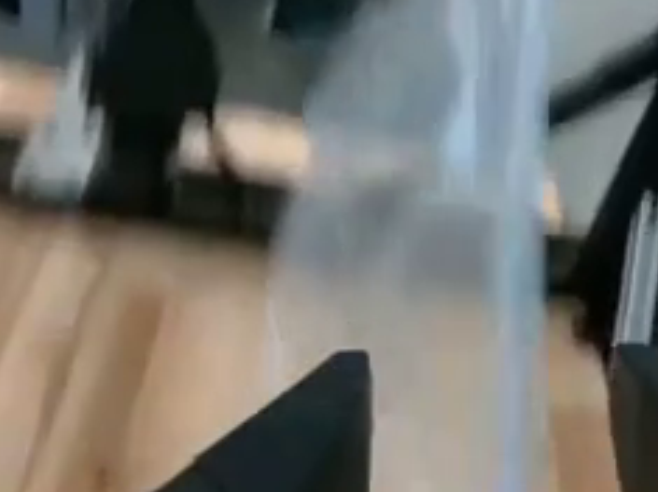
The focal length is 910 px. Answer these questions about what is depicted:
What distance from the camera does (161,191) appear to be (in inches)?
26.68

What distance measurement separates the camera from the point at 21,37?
7.516ft

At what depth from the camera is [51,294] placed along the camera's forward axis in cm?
61.9

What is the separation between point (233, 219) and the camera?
69.3 cm

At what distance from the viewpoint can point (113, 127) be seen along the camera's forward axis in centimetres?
66.3

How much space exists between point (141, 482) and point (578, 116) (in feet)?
1.209

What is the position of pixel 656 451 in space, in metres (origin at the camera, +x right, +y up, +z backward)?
(0.031, -0.020, -0.085)

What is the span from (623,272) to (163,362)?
334 mm

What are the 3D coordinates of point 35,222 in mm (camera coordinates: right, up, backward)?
(-210, 17, -670)

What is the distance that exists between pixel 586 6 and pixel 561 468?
2.897 metres

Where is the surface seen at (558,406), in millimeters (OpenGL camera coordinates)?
(164, -114, -635)

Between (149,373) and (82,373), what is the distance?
0.040 m

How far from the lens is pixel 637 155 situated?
63.3cm

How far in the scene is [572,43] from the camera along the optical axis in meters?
2.910

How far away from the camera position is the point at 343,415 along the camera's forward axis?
0.085m

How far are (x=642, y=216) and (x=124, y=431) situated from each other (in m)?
0.387

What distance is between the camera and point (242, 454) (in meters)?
0.076
